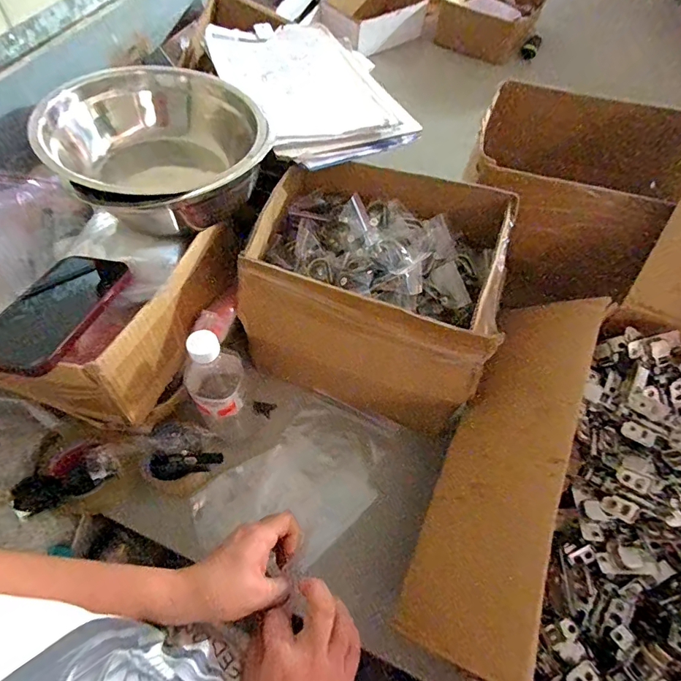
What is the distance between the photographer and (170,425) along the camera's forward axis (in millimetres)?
535

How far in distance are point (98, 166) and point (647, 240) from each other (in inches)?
26.53

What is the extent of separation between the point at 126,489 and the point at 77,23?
60.0 cm

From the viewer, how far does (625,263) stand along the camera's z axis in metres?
0.551

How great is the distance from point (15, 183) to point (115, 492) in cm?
42.0

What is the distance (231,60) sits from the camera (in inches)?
25.57

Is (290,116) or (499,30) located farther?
(499,30)

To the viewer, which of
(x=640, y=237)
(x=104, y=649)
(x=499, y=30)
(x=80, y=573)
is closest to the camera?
(x=104, y=649)

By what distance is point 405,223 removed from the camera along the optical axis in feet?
1.919

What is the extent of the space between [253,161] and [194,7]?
18.32 inches

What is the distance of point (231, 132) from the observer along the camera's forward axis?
1.766ft

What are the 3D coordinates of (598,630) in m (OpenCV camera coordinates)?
(0.270, 0.306, 0.453)

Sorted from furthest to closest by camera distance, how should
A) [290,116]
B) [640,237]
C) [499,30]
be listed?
[499,30] → [290,116] → [640,237]

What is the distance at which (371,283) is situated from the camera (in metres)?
0.526

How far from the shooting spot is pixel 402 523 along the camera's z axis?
21.56 inches

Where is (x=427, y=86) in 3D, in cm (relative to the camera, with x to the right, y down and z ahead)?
(26.6, -77.9, 136.8)

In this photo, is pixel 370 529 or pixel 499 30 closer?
pixel 370 529

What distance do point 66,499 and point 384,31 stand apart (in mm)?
1281

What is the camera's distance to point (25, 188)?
548 millimetres

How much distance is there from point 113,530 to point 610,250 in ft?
2.389

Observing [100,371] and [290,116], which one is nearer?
[100,371]

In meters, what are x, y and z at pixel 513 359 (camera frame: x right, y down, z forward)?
(0.223, 0.026, 0.569)

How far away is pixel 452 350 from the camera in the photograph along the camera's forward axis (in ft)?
1.521
